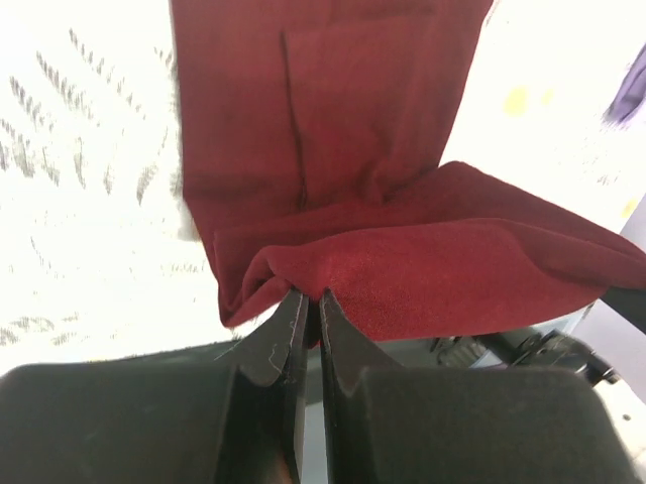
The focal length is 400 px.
depth to the spot at (312, 101): 259 mm.
estimated depth of the spot at (169, 275): 288 mm.
distance camera to the spot at (521, 267): 189 mm.
the spot at (169, 275) to the spot at (503, 86) dist: 319 mm.
